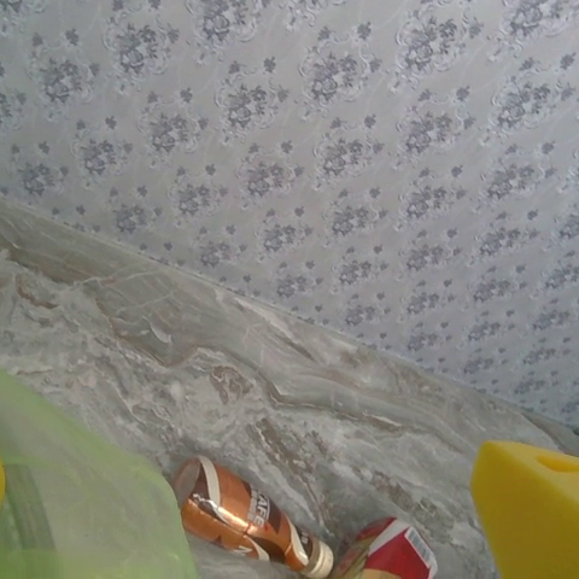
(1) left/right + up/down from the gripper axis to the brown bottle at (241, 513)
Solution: 0.7 centimetres right / 26.6 centimetres down
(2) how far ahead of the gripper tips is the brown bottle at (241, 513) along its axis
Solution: 20.6 centimetres
